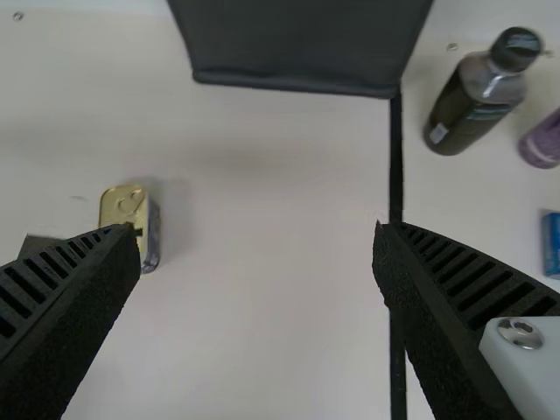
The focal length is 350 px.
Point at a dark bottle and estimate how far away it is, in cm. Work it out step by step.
Pixel: (485, 87)
Opposite edges: (458, 63), (504, 115)
Apparent span = sqrt((504 - 458)^2 + (115 - 63)^2) = 69 px
Physical span ≈ 7.4 cm
Depth = focal length * physical span / apparent span = 350 * 7.4 / 69 = 37.5 cm
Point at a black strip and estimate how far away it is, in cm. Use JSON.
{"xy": [397, 354], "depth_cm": 38.0}
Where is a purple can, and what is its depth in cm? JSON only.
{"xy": [539, 144], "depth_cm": 43.1}
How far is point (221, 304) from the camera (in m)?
0.401
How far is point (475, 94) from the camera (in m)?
0.352
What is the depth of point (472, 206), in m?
0.438
